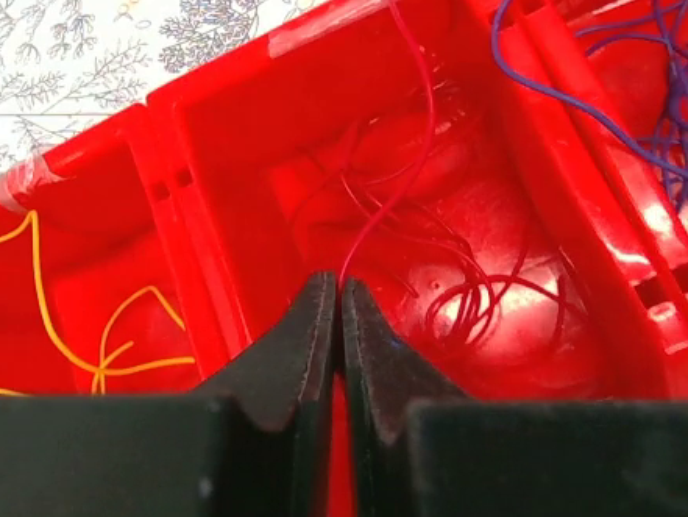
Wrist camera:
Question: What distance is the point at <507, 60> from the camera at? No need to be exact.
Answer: 174 mm.

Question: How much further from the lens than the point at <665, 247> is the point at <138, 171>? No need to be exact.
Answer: 65 mm.

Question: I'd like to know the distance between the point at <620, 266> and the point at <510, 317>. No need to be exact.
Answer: 82 mm.

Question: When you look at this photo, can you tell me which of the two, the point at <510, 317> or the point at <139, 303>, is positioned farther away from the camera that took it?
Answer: The point at <139, 303>.

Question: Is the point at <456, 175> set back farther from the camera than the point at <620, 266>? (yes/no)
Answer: Yes.

